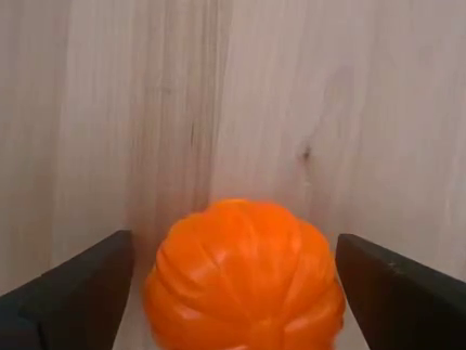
The Euclidean distance from the gripper fingertips to the orange ribbed toy fruit located at <243, 293> is 34mm.
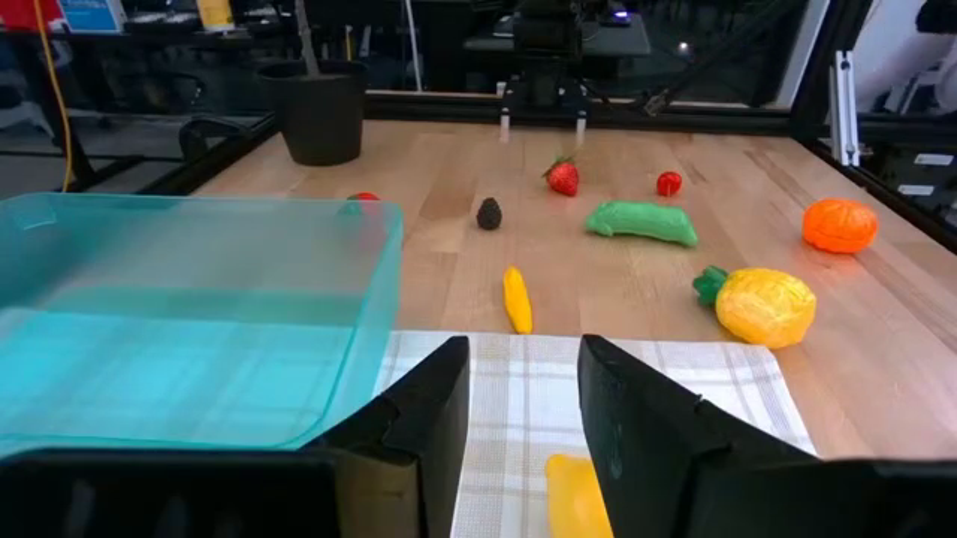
The Euclidean distance from the gripper fingertips to the tupperware located at <178, 329> is 288mm.
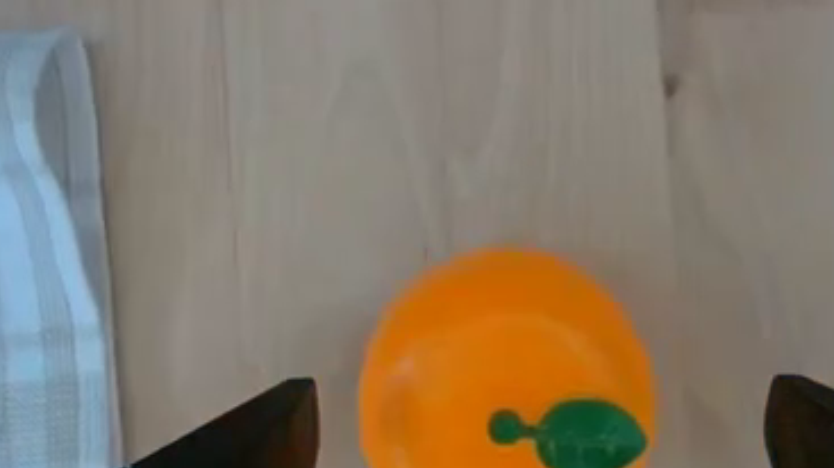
The Euclidean distance from the gripper fingertips to the orange is 3mm.
